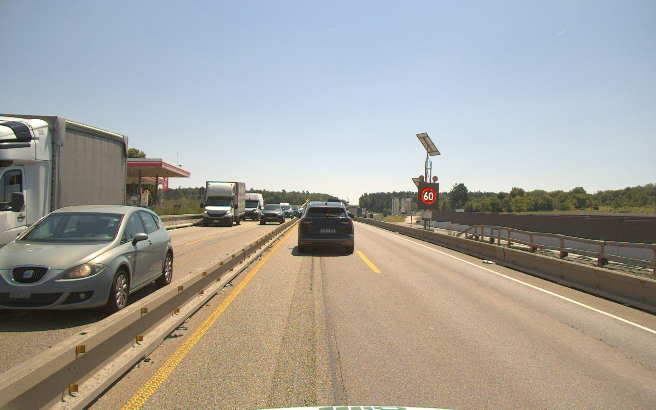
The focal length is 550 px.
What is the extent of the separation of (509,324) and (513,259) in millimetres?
8108

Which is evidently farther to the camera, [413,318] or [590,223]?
[590,223]

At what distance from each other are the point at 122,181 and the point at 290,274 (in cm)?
625

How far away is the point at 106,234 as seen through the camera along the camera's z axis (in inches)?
356

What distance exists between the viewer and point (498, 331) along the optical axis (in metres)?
6.76

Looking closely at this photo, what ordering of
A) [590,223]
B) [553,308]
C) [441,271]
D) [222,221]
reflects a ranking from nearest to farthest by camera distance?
1. [553,308]
2. [441,271]
3. [222,221]
4. [590,223]

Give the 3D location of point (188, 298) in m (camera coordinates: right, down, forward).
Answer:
(-2.00, 1.27, 7.60)

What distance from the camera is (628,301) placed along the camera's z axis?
965 centimetres

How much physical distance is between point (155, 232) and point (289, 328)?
326 cm

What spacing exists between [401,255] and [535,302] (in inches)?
319

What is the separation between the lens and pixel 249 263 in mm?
13620

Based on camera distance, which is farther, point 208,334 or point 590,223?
point 590,223

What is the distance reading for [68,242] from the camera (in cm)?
799

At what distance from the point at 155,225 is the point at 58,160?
137 inches

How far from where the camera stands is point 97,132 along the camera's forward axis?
1332cm

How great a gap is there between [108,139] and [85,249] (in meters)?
7.20

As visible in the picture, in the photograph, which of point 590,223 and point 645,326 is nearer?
point 645,326

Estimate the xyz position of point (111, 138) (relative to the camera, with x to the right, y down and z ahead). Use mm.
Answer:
(-5764, -1556, 14324)

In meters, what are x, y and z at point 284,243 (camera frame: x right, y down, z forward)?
(-1.98, 1.58, 22.20)

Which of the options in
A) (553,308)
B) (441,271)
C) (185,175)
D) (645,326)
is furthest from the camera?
(185,175)

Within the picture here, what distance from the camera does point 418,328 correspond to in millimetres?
6990

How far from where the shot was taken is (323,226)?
16462 millimetres

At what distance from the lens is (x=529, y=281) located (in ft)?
38.7
